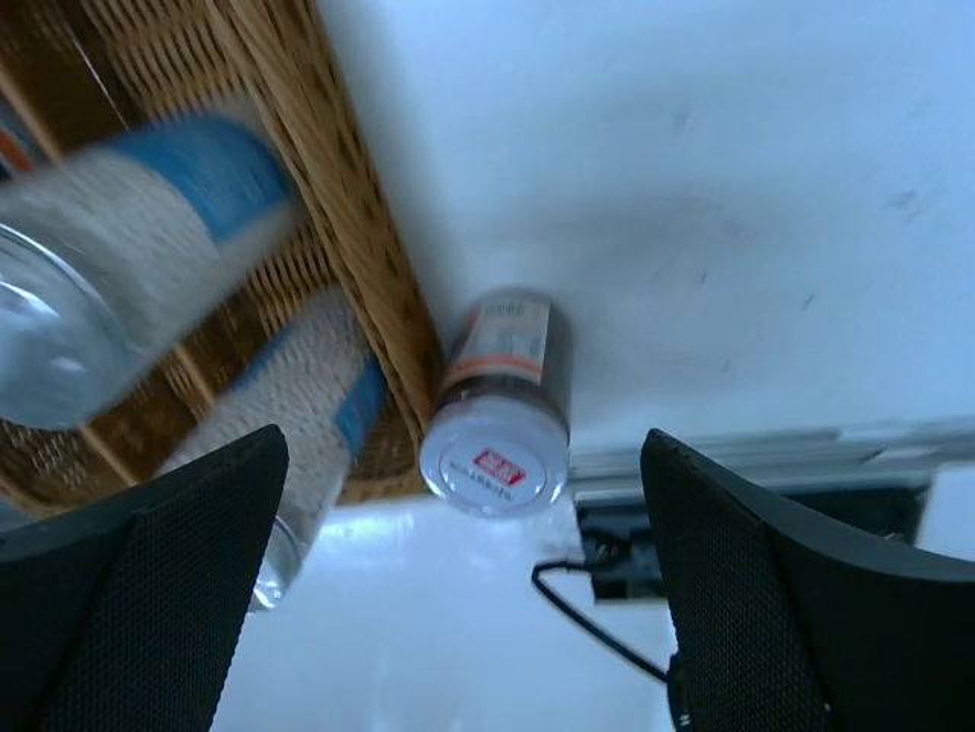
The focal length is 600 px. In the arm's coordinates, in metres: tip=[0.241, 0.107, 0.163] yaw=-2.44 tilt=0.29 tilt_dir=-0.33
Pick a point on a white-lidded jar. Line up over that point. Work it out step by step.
White-lidded jar: pixel (495, 446)
Spot straight below the gripper: (527, 210)
Gap right in the image ≈ 0.000 m
Gap up in the image ≈ -0.060 m
Image right, in the arm's axes = (cos(yaw), sin(yaw)) = (cos(-2.44), sin(-2.44)) = (-0.764, -0.645)
Image up, in the arm's axes = (-sin(yaw), cos(yaw)) = (0.645, -0.764)
Move = gap right × image right + gap up × image up = 0.000 × (-0.764, -0.645) + (-0.060) × (0.645, -0.764) = (-0.039, 0.046) m
Goal = tip + move = (0.241, 0.107) + (-0.039, 0.046) = (0.202, 0.153) m
Length of the move = √((-0.039)² + 0.046²) = 0.060 m
Lined up to begin with (within 0.02 m)? 0.060 ≥ 0.02, so no
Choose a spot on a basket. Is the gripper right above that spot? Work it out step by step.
Basket: pixel (89, 67)
Spot straight below the gripper: (527, 210)
Gap right in the image ≈ -0.180 m
Gap up in the image ≈ 0.058 m
Image right, in the arm's axes = (cos(yaw), sin(yaw)) = (cos(-2.44), sin(-2.44)) = (-0.764, -0.645)
Image up, in the arm's axes = (-sin(yaw), cos(yaw)) = (0.645, -0.764)
Move = gap right × image right + gap up × image up = -0.180 × (-0.764, -0.645) + 0.058 × (0.645, -0.764) = (0.175, 0.072) m
Goal = tip + move = (0.241, 0.107) + (0.175, 0.072) = (0.416, 0.179) m
Length of the move = √(0.175² + 0.072²) = 0.189 m
Lined up (within 0.02 m)? 0.189 ≥ 0.02, so no
